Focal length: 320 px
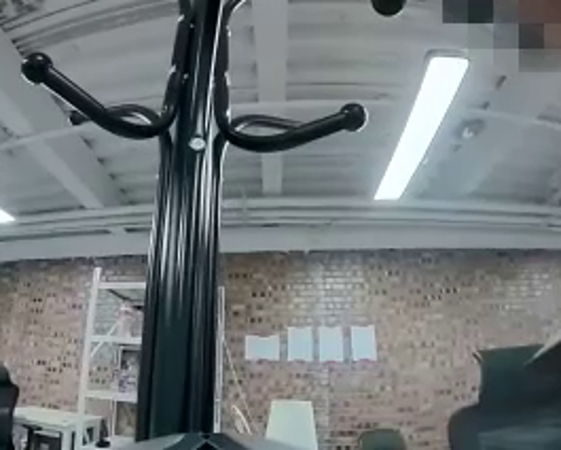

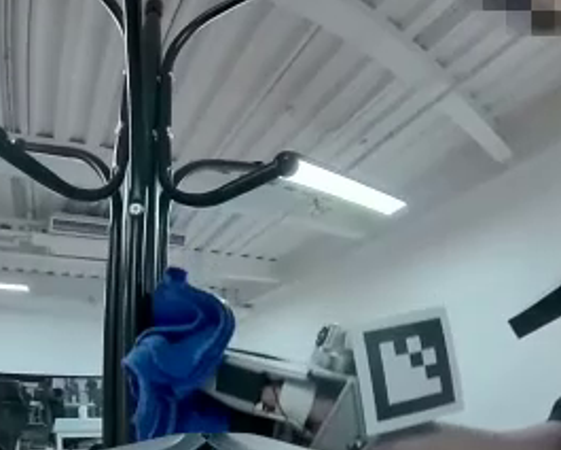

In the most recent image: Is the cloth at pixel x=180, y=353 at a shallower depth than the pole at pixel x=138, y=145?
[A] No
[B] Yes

B

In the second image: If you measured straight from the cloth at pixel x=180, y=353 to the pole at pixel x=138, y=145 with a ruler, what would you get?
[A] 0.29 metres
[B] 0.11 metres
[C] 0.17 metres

C

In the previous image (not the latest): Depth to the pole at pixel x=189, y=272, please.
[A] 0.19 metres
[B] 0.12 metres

A

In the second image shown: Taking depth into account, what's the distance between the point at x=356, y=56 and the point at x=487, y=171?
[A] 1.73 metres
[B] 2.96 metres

A

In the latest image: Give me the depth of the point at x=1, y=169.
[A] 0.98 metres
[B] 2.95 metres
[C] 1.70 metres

C

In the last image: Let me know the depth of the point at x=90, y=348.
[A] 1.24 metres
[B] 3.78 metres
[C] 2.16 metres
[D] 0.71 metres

B

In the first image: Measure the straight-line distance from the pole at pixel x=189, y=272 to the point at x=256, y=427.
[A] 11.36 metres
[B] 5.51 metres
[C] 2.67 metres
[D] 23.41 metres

C

